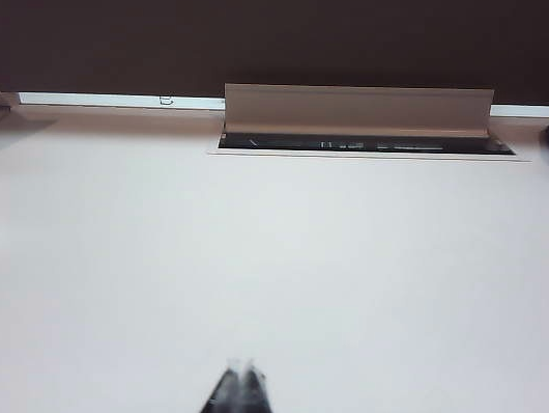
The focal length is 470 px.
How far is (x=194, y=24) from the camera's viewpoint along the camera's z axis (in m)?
0.616

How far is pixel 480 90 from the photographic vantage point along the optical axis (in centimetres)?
65.0

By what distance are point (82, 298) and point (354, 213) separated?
0.253m

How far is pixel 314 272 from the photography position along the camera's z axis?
14.85 inches

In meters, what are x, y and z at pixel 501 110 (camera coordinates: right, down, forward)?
(0.337, -0.142, 0.694)

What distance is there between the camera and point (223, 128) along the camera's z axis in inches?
25.40

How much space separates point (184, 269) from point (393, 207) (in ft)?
0.718

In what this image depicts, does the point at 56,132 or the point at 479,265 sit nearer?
the point at 479,265

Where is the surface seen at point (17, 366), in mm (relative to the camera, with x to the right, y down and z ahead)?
(-156, 97, 291)

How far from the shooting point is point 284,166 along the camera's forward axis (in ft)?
1.799

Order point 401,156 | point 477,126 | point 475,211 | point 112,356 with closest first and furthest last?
point 112,356
point 475,211
point 401,156
point 477,126

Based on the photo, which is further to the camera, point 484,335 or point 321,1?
point 321,1

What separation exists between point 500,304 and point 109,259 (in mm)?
305

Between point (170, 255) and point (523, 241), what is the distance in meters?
0.312

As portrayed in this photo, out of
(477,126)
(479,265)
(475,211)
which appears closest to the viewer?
(479,265)

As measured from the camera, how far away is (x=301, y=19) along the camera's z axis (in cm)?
60.7

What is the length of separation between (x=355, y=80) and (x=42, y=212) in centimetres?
43.7

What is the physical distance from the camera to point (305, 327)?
326mm

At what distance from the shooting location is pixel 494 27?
0.611m

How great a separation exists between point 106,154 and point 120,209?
137mm

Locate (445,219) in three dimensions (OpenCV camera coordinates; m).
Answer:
(0.165, 0.012, 0.453)

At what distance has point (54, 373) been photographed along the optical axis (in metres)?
0.288

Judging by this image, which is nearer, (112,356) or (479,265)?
(112,356)
